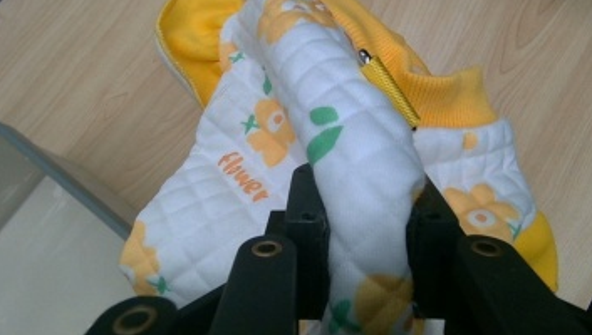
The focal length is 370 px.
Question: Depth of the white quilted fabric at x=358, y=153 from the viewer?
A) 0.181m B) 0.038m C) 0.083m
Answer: C

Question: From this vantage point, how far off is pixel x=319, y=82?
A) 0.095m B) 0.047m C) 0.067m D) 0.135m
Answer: A

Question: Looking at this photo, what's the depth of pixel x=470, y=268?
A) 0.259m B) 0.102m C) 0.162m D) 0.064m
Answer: D

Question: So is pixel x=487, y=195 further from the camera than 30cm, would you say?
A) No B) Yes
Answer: A

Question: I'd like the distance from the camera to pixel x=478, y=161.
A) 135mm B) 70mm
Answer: A

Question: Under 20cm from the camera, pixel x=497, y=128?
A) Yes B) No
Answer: A

